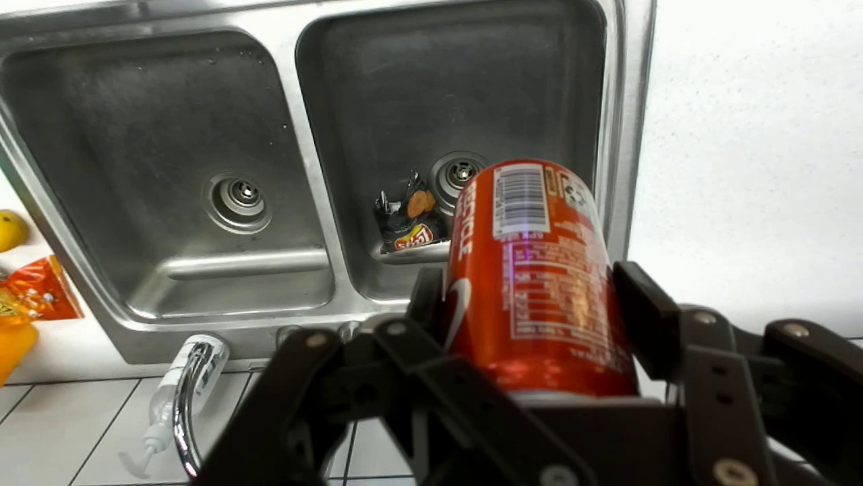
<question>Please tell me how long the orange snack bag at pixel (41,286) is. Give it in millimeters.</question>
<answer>Approximately 95 millimeters.</answer>
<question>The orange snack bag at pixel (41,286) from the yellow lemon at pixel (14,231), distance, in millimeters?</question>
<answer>Approximately 92 millimeters.</answer>
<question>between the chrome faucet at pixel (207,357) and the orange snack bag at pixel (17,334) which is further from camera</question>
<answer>The orange snack bag.</answer>
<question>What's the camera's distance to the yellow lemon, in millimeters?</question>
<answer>Approximately 689 millimeters.</answer>
